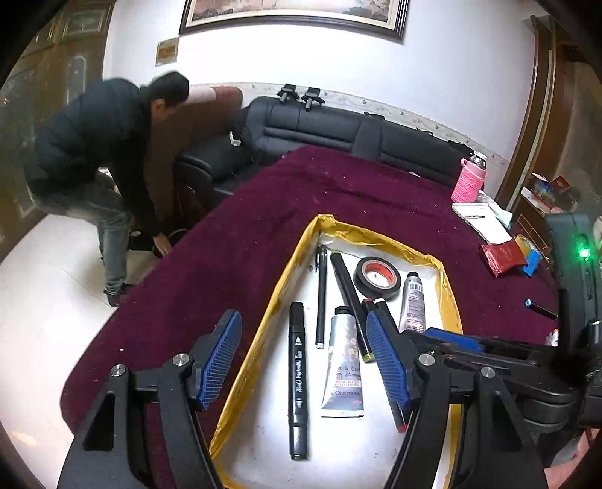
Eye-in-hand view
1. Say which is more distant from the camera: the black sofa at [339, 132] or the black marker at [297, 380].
The black sofa lies farther out.
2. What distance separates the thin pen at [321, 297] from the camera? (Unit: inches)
It's 9.2 in away.
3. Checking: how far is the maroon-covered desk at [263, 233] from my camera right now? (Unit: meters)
It's about 0.307 m away.
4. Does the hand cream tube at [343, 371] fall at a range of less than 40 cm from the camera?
yes
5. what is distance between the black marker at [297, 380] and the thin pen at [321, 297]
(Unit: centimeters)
Looks like 9.5 cm.
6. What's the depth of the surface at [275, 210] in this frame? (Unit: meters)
About 0.357 m from the camera.
